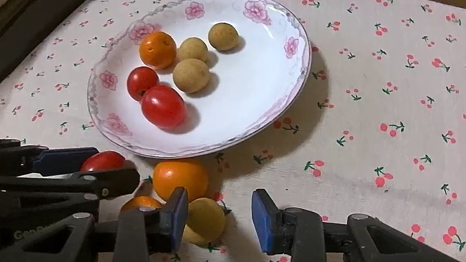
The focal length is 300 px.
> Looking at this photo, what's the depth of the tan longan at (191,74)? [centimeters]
23.4cm
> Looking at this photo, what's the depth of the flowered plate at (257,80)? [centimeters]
24.2cm
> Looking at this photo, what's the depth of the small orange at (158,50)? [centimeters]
25.5cm
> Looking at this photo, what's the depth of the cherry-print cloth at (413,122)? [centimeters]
19.4cm
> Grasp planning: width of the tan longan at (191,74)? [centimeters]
3.0cm
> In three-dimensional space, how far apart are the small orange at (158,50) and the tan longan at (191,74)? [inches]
1.8in
